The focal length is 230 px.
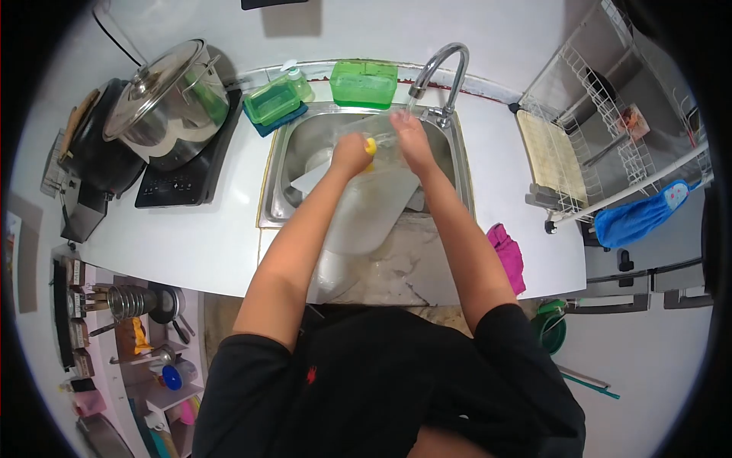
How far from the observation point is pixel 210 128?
1.381 ft

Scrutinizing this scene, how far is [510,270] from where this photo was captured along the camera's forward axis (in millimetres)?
421

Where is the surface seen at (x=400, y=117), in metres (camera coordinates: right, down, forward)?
(0.063, -0.214, 0.356)

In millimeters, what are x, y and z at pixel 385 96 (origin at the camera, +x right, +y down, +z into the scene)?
(56, -366, 499)

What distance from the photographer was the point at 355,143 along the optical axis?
404 mm

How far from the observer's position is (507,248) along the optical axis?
0.427 meters

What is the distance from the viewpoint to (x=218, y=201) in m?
0.465

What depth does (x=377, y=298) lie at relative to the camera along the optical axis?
438 mm

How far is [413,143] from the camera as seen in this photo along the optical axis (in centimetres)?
32.9

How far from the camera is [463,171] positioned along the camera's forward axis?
0.497 metres

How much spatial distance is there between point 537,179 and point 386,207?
447mm

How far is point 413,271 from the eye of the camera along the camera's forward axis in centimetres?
44.6

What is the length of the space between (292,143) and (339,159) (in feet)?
0.736

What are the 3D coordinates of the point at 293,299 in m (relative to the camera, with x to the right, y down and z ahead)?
(-0.084, 0.069, 0.267)
